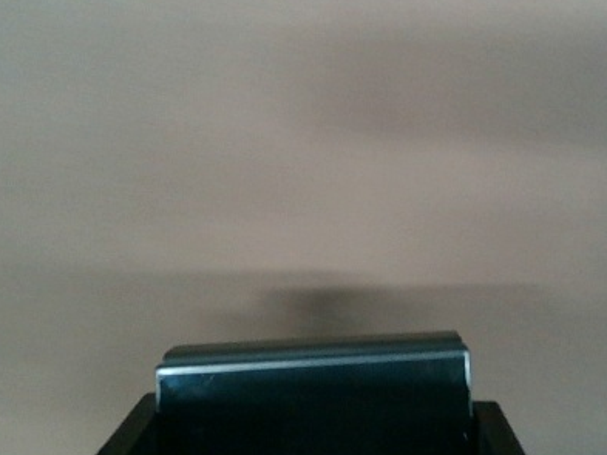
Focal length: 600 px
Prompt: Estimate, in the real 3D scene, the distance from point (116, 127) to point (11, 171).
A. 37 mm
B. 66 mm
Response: A

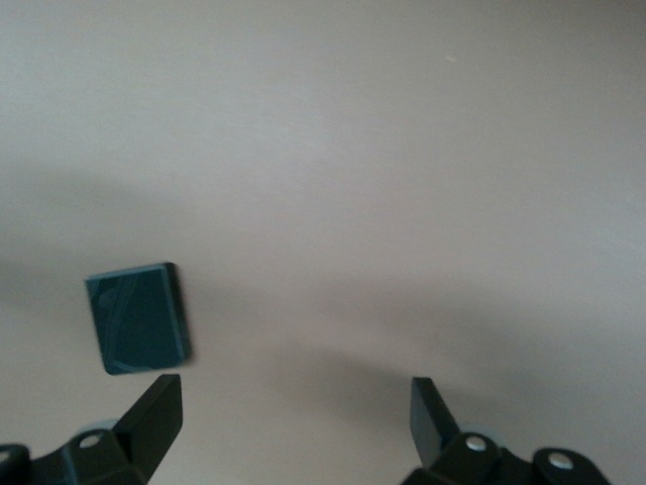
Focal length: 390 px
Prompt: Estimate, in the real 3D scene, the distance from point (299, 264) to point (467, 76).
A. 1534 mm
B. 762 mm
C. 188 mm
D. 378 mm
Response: C

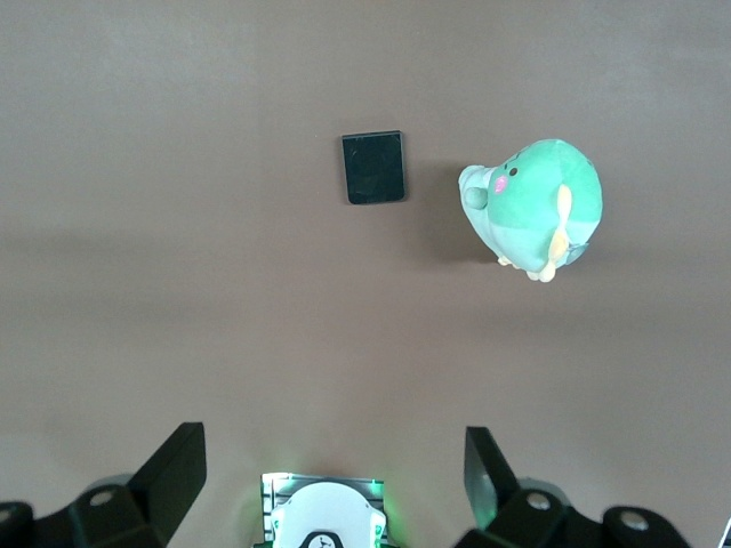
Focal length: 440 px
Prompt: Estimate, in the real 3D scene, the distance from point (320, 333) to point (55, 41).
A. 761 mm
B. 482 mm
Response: B

